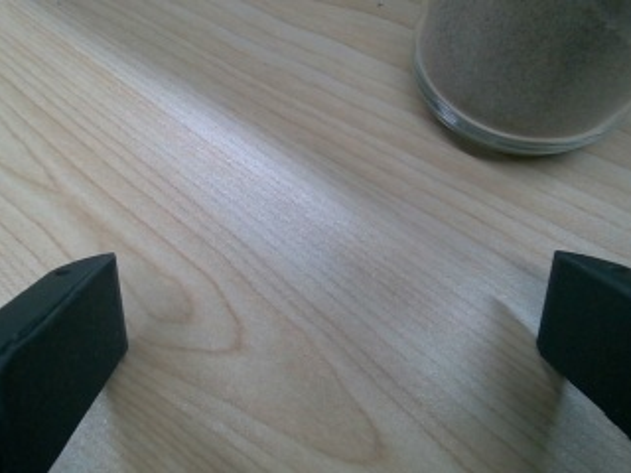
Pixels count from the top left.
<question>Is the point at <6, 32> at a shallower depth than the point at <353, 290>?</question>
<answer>no</answer>
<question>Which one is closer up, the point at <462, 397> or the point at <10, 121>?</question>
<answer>point at <462, 397></answer>
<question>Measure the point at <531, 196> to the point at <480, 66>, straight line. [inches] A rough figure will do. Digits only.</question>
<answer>1</answer>
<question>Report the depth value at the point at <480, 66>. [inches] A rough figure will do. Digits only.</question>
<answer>3</answer>
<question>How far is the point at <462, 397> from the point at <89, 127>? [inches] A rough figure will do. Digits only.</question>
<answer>4</answer>
